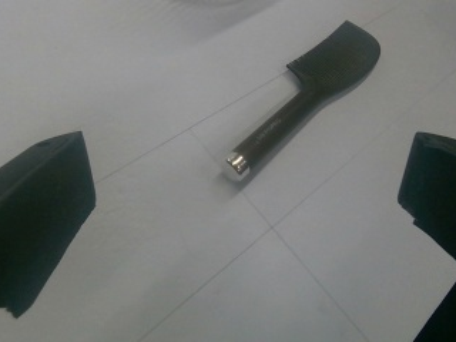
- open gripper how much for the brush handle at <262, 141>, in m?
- 0.019 m.
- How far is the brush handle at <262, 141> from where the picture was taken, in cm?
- 21.2 cm.
